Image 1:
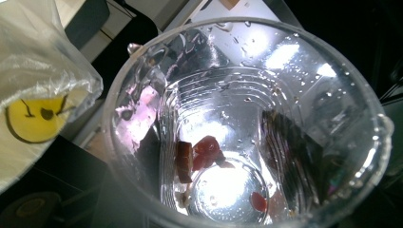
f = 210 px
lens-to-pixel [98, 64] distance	96.3 cm.
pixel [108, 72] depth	95.4 cm.
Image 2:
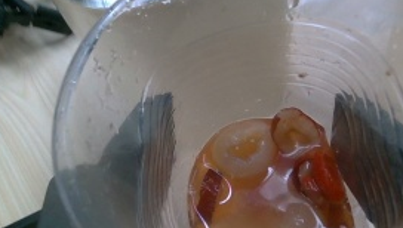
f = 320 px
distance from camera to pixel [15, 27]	39.8 cm.
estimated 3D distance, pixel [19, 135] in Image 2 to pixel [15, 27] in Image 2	18.0 cm.
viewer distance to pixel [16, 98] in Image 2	31.9 cm.
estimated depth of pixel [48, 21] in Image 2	33.5 cm.
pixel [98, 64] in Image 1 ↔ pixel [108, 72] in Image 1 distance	6.6 cm.
